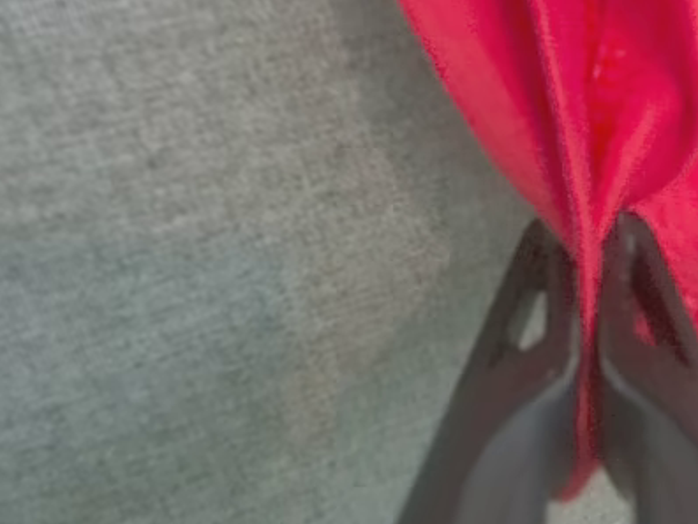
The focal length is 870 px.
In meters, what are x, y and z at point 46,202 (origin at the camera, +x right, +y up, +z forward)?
(-0.036, 0.008, 0.115)

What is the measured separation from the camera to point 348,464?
130 mm

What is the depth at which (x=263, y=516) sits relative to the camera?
130 millimetres

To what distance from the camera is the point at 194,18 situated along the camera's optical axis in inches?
4.51

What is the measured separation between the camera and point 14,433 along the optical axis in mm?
120

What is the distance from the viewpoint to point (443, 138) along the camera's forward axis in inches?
4.83

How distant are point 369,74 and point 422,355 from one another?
4.1 cm

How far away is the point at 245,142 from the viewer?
0.388 ft

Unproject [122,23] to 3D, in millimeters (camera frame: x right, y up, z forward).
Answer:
(-27, 29, 113)

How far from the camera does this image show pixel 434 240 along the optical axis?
0.410 feet

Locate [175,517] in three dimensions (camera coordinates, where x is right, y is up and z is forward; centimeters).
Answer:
(-2.2, -3.4, 12.7)

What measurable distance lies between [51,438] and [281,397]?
0.028 meters

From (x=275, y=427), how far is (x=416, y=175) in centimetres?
4.0

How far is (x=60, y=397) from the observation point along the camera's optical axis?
0.394 feet

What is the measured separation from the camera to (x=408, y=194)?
123 mm
